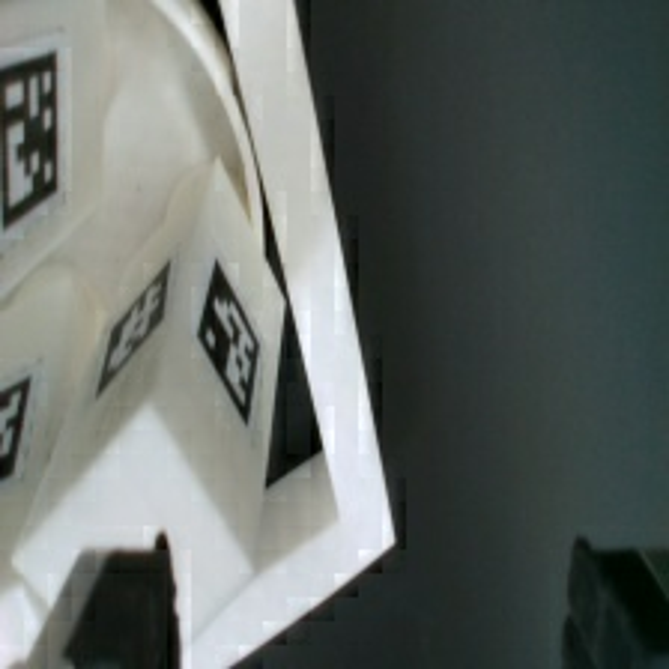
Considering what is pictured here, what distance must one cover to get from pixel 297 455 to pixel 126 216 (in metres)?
0.092

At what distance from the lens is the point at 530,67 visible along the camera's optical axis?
0.633 feet

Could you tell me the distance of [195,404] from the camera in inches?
4.06

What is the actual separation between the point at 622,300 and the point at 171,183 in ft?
0.688

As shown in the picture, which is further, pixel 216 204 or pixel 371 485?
pixel 371 485

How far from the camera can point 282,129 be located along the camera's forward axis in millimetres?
147

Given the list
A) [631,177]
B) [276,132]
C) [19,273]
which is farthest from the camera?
[631,177]

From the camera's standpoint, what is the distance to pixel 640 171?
0.710ft

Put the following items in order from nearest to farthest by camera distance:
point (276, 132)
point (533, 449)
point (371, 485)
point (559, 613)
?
point (276, 132), point (371, 485), point (533, 449), point (559, 613)

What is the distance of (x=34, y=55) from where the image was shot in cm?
10.2

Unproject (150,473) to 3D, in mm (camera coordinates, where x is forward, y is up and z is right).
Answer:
(95, -16, -38)

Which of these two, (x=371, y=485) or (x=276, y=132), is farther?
(x=371, y=485)

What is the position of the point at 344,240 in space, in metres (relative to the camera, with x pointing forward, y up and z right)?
(0.194, 0.021, 0.002)

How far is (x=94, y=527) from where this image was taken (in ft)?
0.314

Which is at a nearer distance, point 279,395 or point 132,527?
point 132,527

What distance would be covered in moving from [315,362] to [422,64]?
0.255 feet

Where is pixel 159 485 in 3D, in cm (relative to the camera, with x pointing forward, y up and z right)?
(9.6, -1.8, -3.6)

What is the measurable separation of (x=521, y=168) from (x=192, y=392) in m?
0.156

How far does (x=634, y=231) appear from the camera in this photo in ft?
0.734

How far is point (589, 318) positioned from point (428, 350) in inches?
3.25

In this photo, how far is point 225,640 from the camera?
193mm

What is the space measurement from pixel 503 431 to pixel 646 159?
95 mm

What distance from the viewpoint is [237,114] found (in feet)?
0.467
